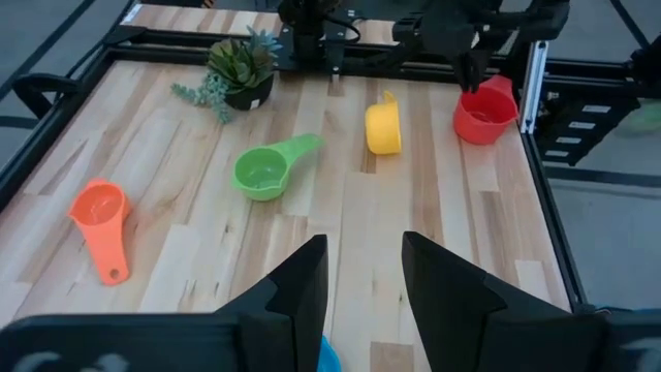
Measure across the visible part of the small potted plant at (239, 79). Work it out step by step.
Actual size: about 10.6 cm
Opposite edges: (210, 50), (262, 102)
Size in the image = sqrt((262 - 210)^2 + (102 - 50)^2) = 74 px
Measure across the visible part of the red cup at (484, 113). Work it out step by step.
Actual size: about 9.2 cm
Opposite edges: (456, 129), (512, 99)
Size in the image = sqrt((512 - 456)^2 + (129 - 99)^2) = 64 px
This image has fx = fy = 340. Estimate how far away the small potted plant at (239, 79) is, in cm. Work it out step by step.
Distance = focal length * actual size / size in the image = 340 * 10.6 / 74 = 48.7 cm
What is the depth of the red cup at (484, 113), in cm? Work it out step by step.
Distance = focal length * actual size / size in the image = 340 * 9.2 / 64 = 48.9 cm
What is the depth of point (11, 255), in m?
0.409
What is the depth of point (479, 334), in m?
0.060
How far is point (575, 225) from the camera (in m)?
1.414
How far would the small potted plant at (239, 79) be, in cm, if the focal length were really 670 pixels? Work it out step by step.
Distance = focal length * actual size / size in the image = 670 * 10.6 / 74 = 96.0 cm
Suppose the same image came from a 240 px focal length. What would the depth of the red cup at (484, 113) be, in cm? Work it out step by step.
Distance = focal length * actual size / size in the image = 240 * 9.2 / 64 = 34.5 cm
